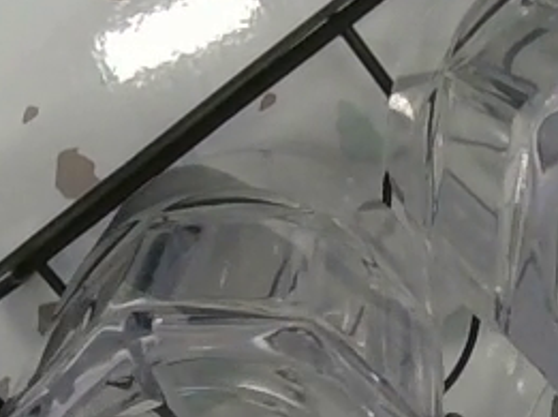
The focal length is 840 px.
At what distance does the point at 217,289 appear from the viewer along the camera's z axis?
0.12 m

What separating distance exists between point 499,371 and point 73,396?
5.26 inches

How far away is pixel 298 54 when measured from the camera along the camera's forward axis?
0.20 meters

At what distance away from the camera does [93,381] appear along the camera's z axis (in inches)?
4.33

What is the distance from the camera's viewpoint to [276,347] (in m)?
0.11

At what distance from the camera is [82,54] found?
0.21 metres

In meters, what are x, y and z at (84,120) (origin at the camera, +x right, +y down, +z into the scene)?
(-0.049, -0.022, 0.214)

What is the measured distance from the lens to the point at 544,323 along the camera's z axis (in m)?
0.10

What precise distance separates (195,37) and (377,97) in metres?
0.05

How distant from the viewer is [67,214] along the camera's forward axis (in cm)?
21.5

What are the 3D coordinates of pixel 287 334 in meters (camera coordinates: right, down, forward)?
(0.001, 0.017, 0.111)

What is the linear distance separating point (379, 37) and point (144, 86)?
59 mm

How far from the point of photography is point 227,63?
0.685 feet

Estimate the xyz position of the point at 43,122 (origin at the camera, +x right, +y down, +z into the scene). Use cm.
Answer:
(-6.0, -2.1, 21.5)

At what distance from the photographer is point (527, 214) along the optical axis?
3.88 inches
